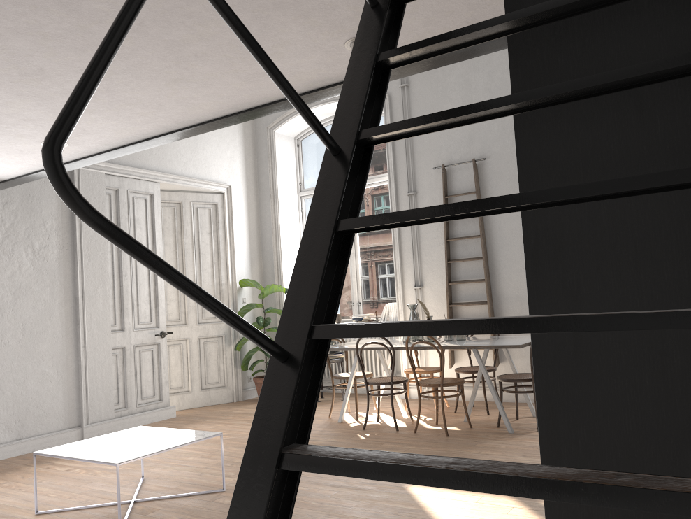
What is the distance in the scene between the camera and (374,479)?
0.97 metres

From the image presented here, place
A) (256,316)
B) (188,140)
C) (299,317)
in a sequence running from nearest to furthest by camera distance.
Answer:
(299,317) < (188,140) < (256,316)

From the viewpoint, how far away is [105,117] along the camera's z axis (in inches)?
151

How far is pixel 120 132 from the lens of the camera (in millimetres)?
4179

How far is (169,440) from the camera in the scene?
161 inches

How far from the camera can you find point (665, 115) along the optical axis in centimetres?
152

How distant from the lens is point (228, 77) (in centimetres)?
331

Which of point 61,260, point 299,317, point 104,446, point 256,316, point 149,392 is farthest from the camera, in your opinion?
point 256,316

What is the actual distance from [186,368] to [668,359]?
23.4ft

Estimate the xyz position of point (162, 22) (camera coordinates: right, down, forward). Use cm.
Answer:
(-78, -101, 264)

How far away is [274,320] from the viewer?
8813 millimetres

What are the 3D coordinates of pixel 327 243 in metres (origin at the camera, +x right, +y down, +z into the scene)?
(-0.04, -0.03, 1.28)

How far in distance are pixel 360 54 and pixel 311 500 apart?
3.11 m

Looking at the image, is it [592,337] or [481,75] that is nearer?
[592,337]

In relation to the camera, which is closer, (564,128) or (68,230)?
(564,128)

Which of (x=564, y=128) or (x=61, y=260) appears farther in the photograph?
(x=61, y=260)

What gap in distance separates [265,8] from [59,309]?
4.73 metres

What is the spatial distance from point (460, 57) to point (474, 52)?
0.27 ft

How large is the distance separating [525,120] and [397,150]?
6.18 metres

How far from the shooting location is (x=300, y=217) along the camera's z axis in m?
9.19

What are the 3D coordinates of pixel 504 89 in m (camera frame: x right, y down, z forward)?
(1.81, -1.94, 7.08)

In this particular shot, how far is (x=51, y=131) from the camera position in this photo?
0.82 meters

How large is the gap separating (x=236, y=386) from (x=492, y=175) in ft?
14.1
